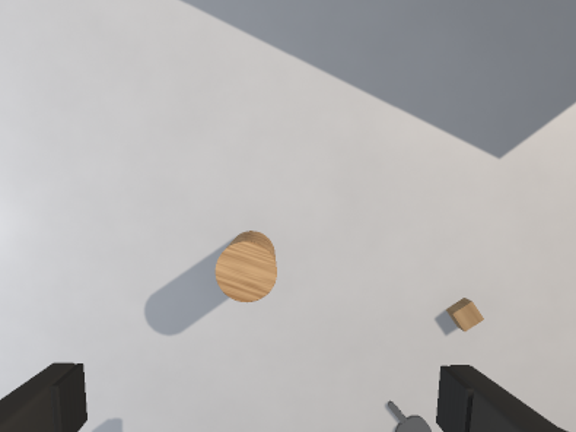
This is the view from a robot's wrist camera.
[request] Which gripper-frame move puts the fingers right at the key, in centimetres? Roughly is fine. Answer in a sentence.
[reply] Shift 13 centimetres to the right, 14 centimetres down and 19 centimetres forward.
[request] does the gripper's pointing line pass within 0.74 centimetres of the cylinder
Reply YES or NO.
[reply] NO
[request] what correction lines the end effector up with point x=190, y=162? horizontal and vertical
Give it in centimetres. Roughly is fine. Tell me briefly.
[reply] Just 6 centimetres to the left and 9 centimetres up.
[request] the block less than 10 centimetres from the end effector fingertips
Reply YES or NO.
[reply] NO
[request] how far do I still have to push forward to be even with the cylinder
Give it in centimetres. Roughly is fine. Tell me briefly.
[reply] 12 centimetres ahead.
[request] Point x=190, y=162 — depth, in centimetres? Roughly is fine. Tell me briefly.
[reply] About 29 centimetres from the camera.
